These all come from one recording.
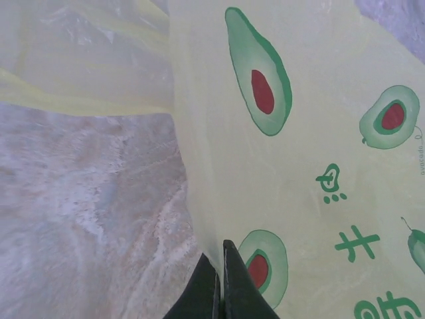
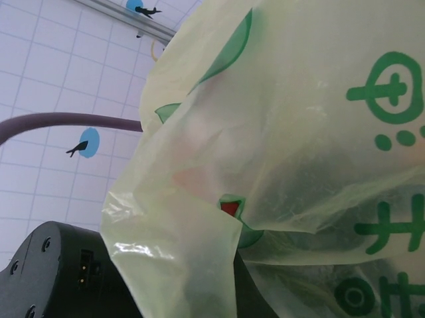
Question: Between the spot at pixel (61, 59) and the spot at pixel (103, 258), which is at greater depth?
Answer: the spot at pixel (61, 59)

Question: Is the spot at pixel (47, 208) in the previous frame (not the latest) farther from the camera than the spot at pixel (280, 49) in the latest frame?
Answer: yes

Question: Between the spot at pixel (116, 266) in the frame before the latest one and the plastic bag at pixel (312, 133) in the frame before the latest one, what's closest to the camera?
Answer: the spot at pixel (116, 266) in the frame before the latest one

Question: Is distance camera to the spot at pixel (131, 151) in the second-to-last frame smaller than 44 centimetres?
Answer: yes

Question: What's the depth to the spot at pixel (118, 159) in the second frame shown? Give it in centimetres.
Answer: 75.1 centimetres

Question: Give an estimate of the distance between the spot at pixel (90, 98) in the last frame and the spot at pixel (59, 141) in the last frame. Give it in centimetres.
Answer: 14.0 centimetres

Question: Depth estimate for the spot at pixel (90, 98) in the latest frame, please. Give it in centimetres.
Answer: 70.9 centimetres

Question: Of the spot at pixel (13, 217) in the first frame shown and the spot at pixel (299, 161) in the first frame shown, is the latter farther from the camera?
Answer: yes

